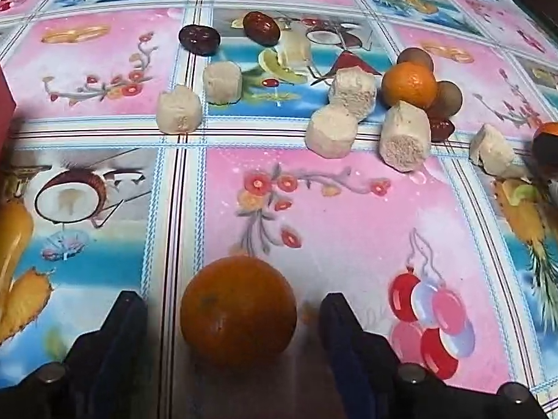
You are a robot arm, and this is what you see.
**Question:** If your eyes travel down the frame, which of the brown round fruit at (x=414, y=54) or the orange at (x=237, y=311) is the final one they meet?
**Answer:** the orange

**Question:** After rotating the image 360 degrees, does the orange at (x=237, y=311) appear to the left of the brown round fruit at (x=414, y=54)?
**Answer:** yes

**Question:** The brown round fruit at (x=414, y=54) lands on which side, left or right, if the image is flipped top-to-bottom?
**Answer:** right

